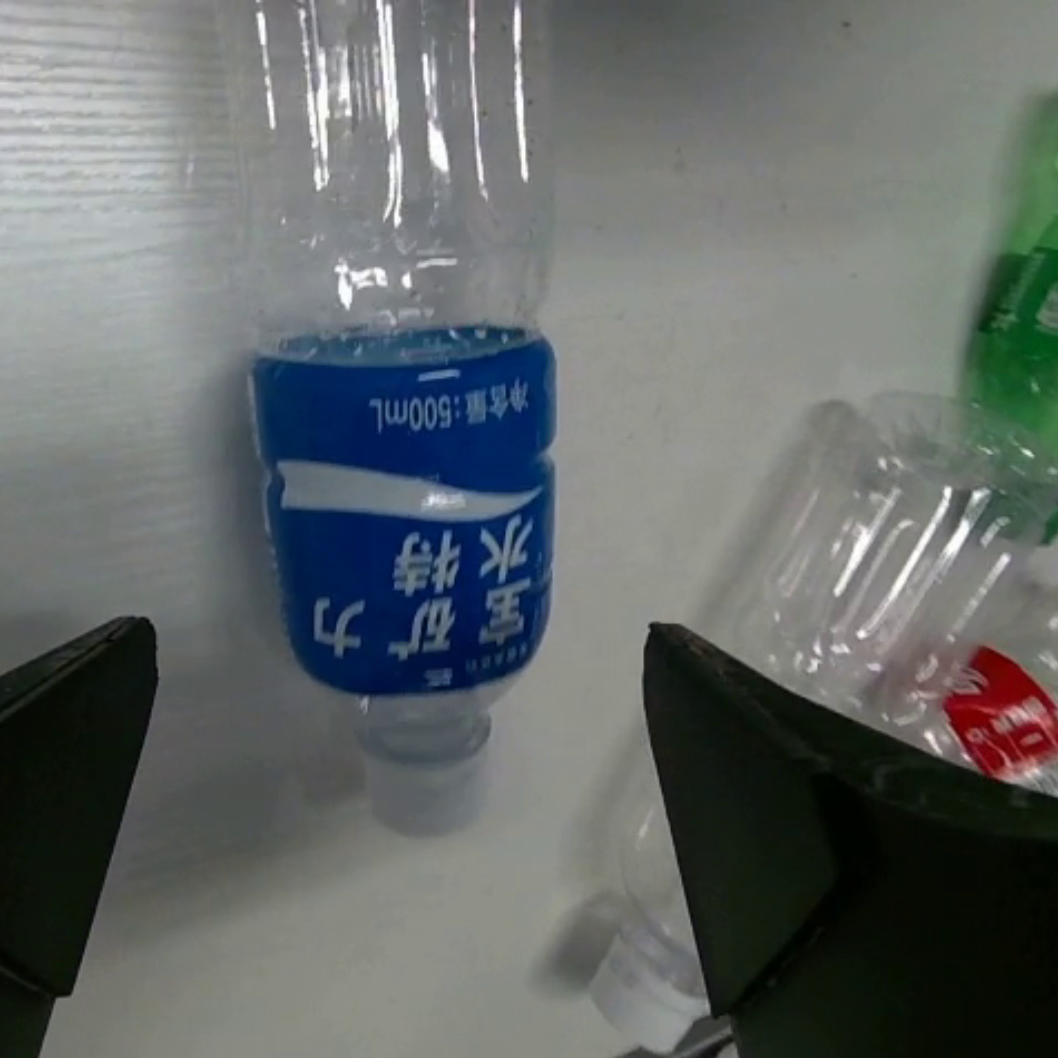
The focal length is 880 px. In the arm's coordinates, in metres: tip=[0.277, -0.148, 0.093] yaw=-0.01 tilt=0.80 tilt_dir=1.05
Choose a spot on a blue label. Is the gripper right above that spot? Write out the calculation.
Blue label: at (410, 468)
Going straight down, the gripper lands at: (346, 608)
Gap right in the picture ≈ 0.010 m
Gap up in the picture ≈ 0.027 m
Picture right, in the arm's axes = (cos(yaw), sin(yaw)) = (cos(-0.01), sin(-0.01)) = (1.000, -0.010)
Picture up, in the arm's axes = (-sin(yaw), cos(yaw)) = (0.010, 1.000)
Move = gap right × picture right + gap up × picture up = 0.010 × (1.000, -0.010) + 0.027 × (0.010, 1.000) = (0.010, 0.027) m
Target = tip + move = (0.277, -0.148) + (0.010, 0.027) = (0.287, -0.121) m
Length of the move = √(0.010² + 0.027²) = 0.029 m
Lined up (within 0.02 m)? 0.029 ≥ 0.02, so no
